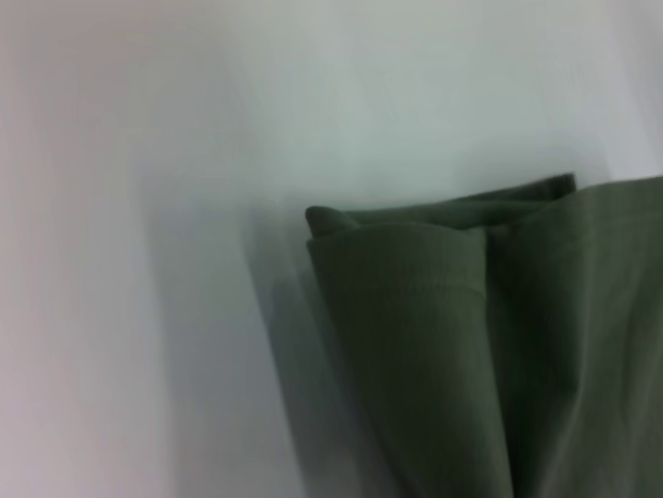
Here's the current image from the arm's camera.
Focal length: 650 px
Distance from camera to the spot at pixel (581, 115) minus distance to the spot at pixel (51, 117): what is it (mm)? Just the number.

206

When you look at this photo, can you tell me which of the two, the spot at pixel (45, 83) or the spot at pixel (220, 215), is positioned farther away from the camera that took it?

spot at pixel (220, 215)

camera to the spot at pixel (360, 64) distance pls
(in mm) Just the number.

261

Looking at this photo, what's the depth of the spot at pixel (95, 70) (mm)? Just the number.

186

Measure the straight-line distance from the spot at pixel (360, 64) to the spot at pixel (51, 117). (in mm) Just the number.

128

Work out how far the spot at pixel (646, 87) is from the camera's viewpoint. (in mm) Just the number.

460

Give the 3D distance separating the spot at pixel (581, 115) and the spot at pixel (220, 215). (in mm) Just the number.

261

